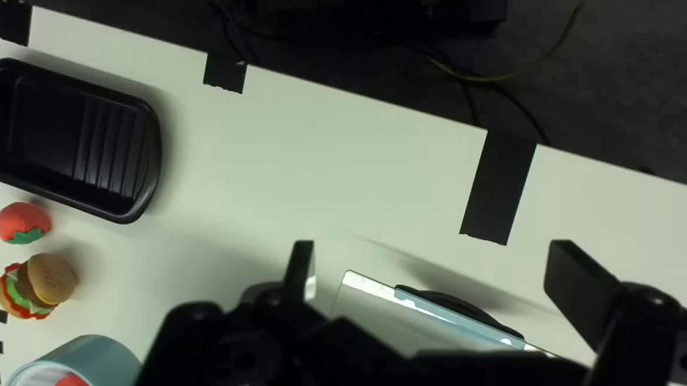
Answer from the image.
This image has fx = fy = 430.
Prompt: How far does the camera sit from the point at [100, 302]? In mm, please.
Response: 585 mm.

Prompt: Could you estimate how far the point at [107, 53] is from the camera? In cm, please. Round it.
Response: 53 cm.

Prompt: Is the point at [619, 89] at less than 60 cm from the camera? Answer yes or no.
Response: No.

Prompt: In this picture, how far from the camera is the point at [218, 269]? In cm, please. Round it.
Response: 54 cm.

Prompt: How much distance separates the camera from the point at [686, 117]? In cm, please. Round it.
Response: 109 cm.

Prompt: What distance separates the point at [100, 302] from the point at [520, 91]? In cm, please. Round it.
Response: 108 cm.

